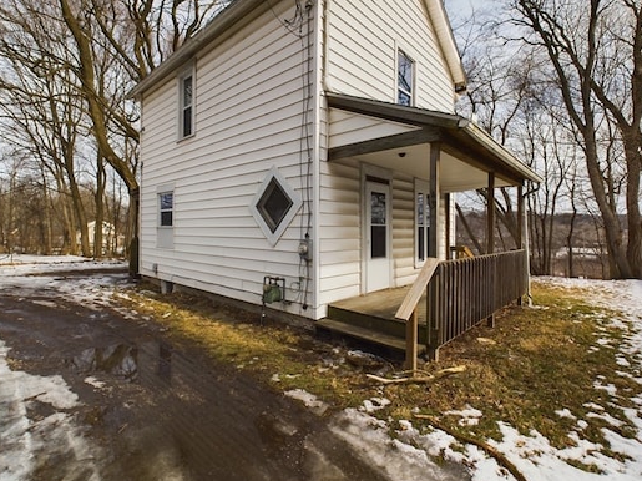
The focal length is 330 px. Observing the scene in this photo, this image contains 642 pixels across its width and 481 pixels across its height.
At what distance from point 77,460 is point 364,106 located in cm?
436

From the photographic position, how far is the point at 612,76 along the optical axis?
40.4 feet

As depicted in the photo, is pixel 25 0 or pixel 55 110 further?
pixel 55 110

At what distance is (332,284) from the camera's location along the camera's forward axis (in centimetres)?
497

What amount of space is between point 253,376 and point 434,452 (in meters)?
1.93

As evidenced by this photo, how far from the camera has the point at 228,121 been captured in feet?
20.1

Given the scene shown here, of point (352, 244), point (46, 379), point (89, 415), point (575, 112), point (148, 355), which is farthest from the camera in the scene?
point (575, 112)

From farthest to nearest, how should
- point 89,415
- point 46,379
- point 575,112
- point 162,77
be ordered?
1. point 575,112
2. point 162,77
3. point 46,379
4. point 89,415

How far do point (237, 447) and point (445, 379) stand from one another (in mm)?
2114

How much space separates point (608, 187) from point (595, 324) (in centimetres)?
1236

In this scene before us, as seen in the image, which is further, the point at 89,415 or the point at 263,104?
the point at 263,104

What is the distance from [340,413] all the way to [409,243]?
4.63 metres

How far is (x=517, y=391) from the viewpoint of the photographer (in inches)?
129

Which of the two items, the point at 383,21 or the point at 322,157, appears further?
the point at 383,21

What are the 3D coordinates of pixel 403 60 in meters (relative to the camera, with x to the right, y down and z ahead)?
(1.75, -3.85, 6.77)

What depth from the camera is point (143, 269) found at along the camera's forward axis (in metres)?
9.22

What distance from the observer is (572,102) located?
41.2ft

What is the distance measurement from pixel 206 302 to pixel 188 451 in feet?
15.3

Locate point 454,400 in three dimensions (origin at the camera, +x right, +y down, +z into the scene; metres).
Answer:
(1.20, 1.42, 3.09)

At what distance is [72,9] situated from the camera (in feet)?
37.0

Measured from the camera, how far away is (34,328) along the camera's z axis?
523cm

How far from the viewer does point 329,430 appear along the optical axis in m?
2.68

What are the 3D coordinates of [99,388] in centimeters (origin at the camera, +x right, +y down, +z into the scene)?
(-217, 143, 337)
